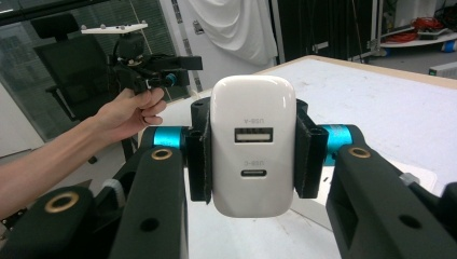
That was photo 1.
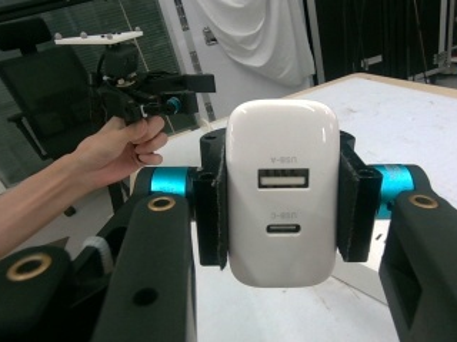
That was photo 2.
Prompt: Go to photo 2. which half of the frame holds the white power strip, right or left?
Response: right

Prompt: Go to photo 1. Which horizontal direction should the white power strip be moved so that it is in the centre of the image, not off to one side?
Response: left

